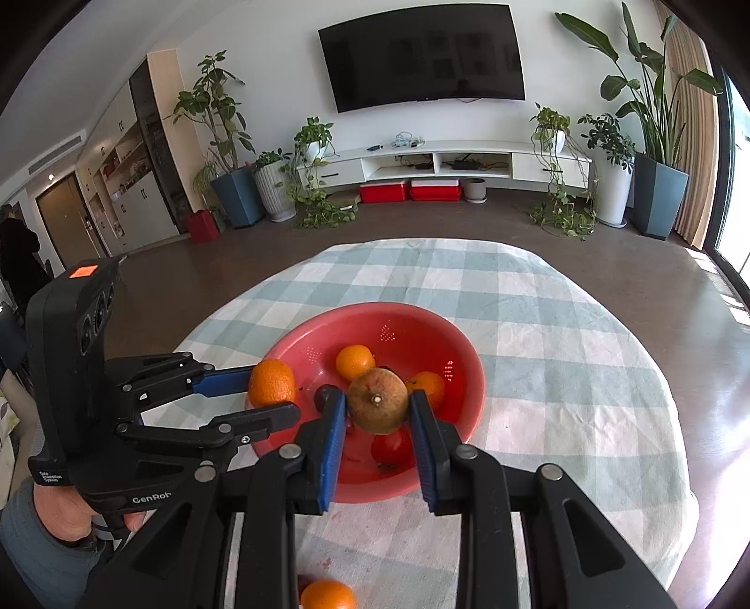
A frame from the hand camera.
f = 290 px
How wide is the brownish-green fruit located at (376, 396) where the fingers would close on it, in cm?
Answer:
Somewhere near 2.4 centimeters.
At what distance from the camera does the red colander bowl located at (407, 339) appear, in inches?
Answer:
Maybe 11.2 inches.
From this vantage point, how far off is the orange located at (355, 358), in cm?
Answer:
Depth: 27.3 centimeters.
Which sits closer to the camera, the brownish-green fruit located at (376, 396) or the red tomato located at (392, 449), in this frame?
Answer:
The brownish-green fruit is closest.
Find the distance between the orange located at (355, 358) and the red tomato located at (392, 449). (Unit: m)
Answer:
Somewhere around 0.098 meters.
